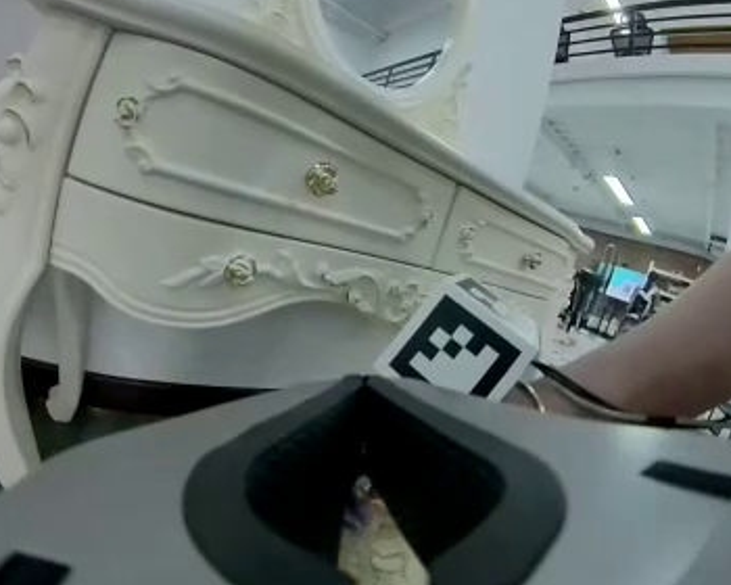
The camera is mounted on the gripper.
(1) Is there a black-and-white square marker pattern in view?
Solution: Yes, there is a black-and-white square marker in front of the furniture.
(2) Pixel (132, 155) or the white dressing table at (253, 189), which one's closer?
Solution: Pixel (132, 155).
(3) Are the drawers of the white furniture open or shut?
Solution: They are shut.
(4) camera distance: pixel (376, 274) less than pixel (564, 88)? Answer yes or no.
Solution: Yes.
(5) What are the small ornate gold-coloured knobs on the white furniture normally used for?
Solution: They are used for gripping and pulling the drawers open.
